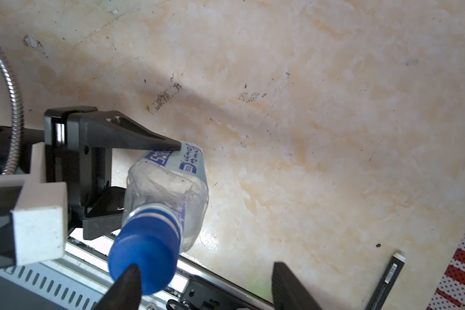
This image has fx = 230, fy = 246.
Prompt: A time-of-flight sensor at the camera times light round trips. Which gives the longer round trip: the bottle located at (168, 195) or the blue cap located at (147, 242)?
Response: the bottle

Prompt: If a radar at the camera scanned the scene, which of the blue cap located at (147, 242) or the bottle located at (168, 195) would give the shorter echo delay?
Response: the blue cap

Prompt: When a scanner sweeps this picture from top to bottom, does it reach the blue cap located at (147, 242) later than the bottle located at (168, 195)?
Response: yes

